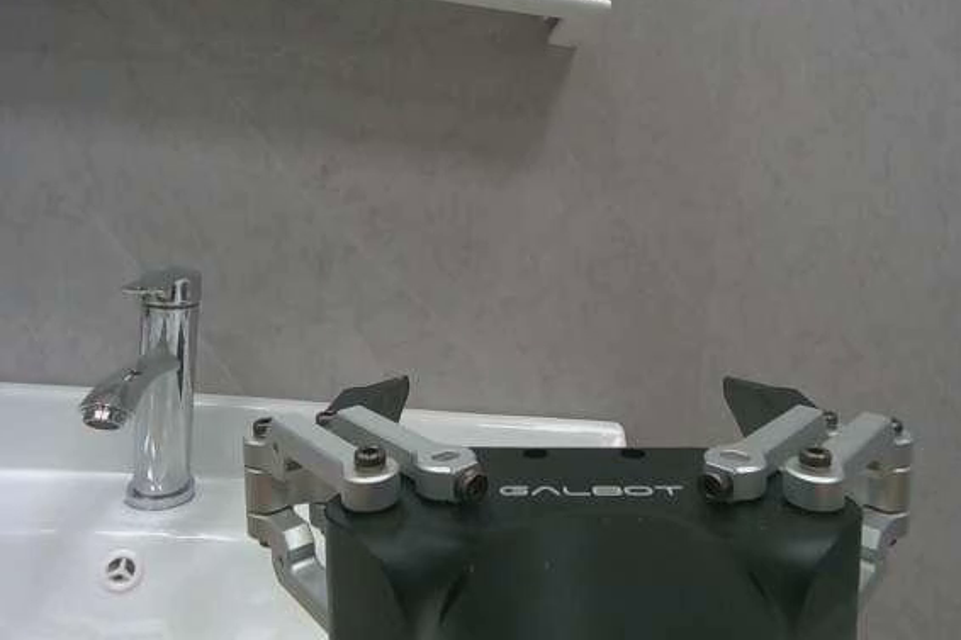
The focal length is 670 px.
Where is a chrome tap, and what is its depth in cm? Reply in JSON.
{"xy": [141, 392], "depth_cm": 46.3}
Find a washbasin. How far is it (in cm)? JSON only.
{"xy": [95, 567], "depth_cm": 48.7}
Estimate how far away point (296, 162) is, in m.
0.61
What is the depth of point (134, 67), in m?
0.59
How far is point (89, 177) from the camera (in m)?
0.59
